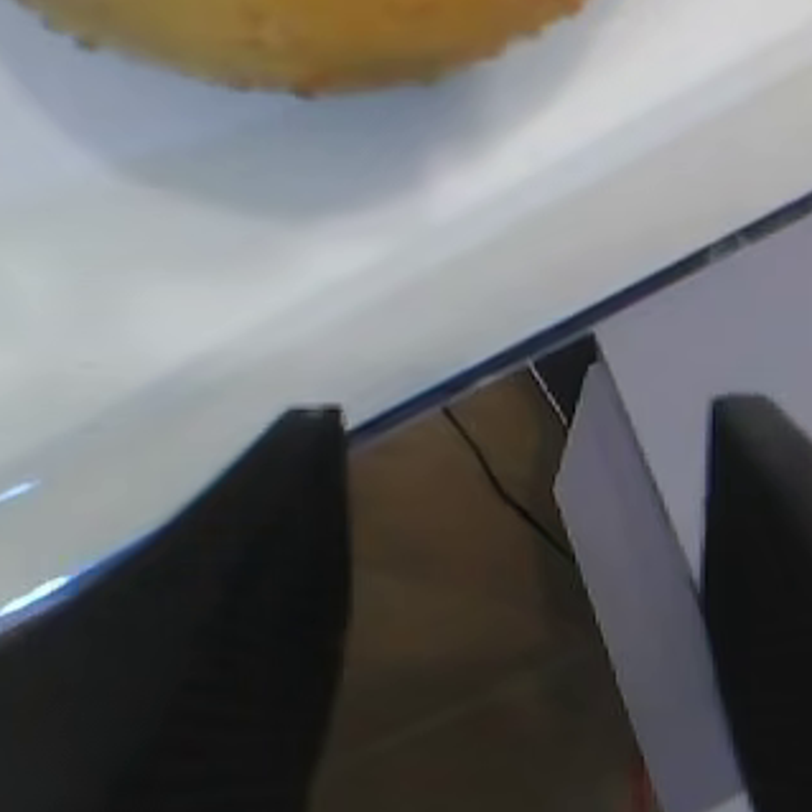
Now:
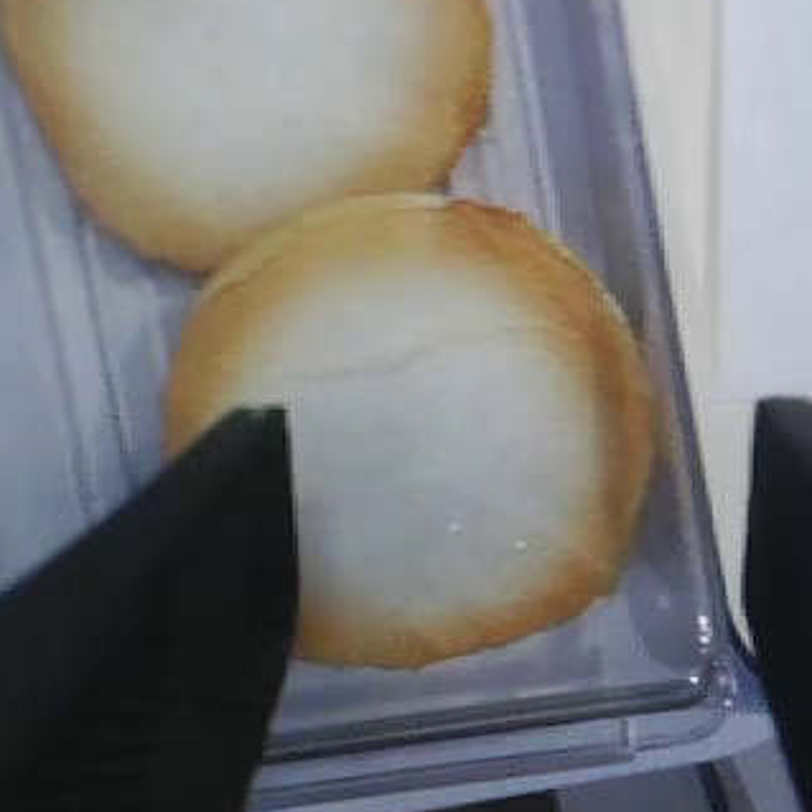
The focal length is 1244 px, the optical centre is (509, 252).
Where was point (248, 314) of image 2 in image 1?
out of view
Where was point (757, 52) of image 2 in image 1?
out of view
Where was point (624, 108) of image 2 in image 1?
out of view
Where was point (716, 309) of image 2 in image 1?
out of view
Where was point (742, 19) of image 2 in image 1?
out of view
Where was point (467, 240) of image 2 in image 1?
out of view
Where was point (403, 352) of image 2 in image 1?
out of view
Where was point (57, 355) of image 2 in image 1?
out of view
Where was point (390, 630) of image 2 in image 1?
out of view
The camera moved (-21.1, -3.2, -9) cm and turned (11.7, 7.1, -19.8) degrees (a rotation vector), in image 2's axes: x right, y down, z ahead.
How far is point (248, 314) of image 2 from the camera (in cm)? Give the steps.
In image 1: out of view, so can't triangulate
Estimated depth ≈ 22.2 cm
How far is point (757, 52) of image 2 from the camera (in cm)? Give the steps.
In image 1: out of view, so can't triangulate
Estimated depth ≈ 26.0 cm
